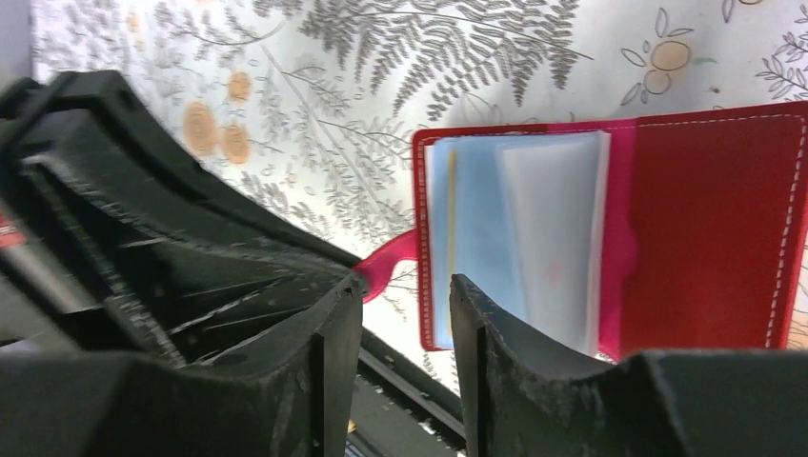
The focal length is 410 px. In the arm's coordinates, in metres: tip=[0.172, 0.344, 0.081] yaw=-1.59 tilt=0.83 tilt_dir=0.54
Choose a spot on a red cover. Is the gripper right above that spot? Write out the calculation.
Red cover: at (717, 186)
Spot straight below the gripper: (446, 261)
Offset right in the picture ≈ 0.094 m
Offset up in the picture ≈ 0.033 m
Picture right, in the arm's axes = (cos(yaw), sin(yaw)) = (cos(-1.59), sin(-1.59)) = (-0.019, -1.000)
Picture up, in the arm's axes = (-sin(yaw), cos(yaw)) = (1.000, -0.019)
Move = offset right × picture right + offset up × picture up = 0.094 × (-0.019, -1.000) + 0.033 × (1.000, -0.019) = (0.031, -0.095) m
New position = tip + move = (0.172, 0.344) + (0.031, -0.095) = (0.203, 0.249) m
Distance to move = √(0.031² + (-0.095)²) = 0.100 m
Lined up (within 0.02 m)? 0.100 ≥ 0.02, so no
